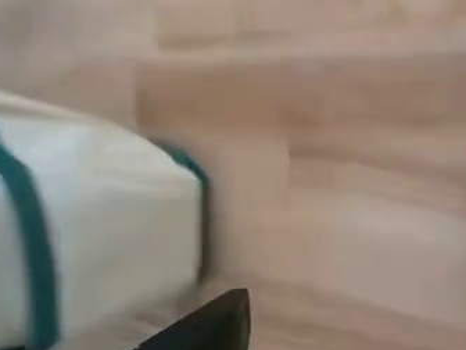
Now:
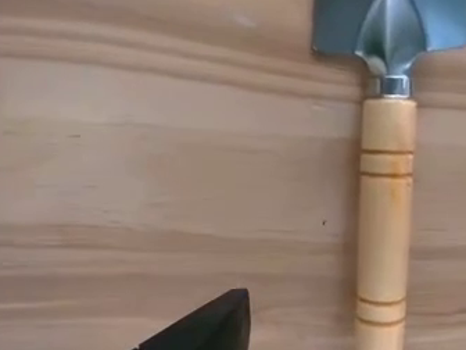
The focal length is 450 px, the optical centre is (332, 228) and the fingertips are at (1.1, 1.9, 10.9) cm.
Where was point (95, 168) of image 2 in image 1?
[332, 256]
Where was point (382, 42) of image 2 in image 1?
out of view
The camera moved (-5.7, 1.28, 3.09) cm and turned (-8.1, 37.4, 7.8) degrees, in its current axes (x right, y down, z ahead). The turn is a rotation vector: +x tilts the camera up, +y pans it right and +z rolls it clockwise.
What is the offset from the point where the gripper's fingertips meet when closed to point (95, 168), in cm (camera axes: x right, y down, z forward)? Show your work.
Same point in image 1: (332, 256)
Lens distortion: small
With the camera's turn undone = (332, 256) rotated by (8.1, -37.4, -7.8) degrees = (-11, 213)
Shift in x = -11 − 95 = -106 px
Pixels from centre = -11 − 332 = -343 px
Depth = (focal length × move right − pixels from centre × move ahead) ÷ shift = (450 × (-5.7) − (-343) × 3.09) ÷ (-106) = (-2565 − (-1059.87)) ÷ (-106) = -1505.13 ÷ (-106) = 14.2 cm
Right of the camera = (x − centre x) × depth ÷ focal length = (95 − 332) × 14.2 ÷ 450 = -7.5 cm
Down from the camera = (y − centre y) × depth ÷ focal length = (168 − 228) × 14.2 ÷ 450 = -1.9 cm
Offset = (right, down, depth) − fingertips = (-7.5, -1.9, 14.2) − (1.1, 1.9, 10.9) = (-8.6, -3.8, 3.3) cm
Is that point where the fingertips would close? no
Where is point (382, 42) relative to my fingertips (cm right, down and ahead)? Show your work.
Same point in image 1: out of view, so can't triangulate
Depth by eye ≈ 13.6 cm
Right of the camera = (x − centre x) × depth ÷ focal length = (382 − 332) × 13.6 ÷ 450 = 1.5 cm
Down from the camera = (y − centre y) × depth ÷ focal length = (42 − 228) × 13.6 ÷ 450 = -5.6 cm
Offset = (right, down, depth) − fingertips = (1.5, -5.6, 13.6) − (1.1, 1.9, 10.9) = (0.4, -7.5, 2.7) cm
Is that point where the fingertips would close? no
